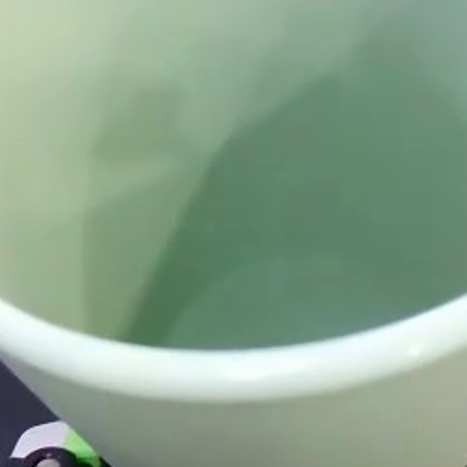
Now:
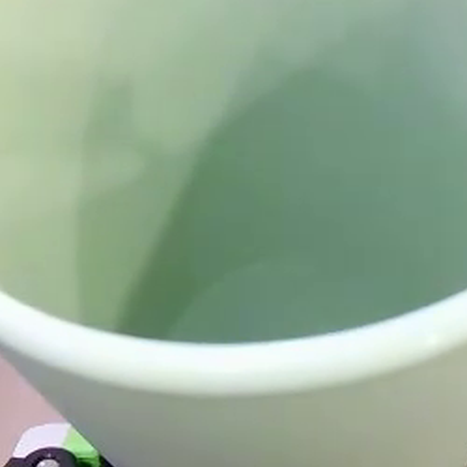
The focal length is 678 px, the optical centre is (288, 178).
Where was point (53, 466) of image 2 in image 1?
on the gripper
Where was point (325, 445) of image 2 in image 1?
on the gripper
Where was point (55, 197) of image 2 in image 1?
moved
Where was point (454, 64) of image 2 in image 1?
moved
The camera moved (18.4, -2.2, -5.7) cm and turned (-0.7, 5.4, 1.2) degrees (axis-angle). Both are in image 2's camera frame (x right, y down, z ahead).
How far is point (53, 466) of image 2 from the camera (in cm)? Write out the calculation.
In image 1: it moves with the camera, so can't triangulate
Estimated depth ~ 9.5 cm
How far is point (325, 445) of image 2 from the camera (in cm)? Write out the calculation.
In image 1: it moves with the camera, so can't triangulate
Estimated depth ~ 5.8 cm
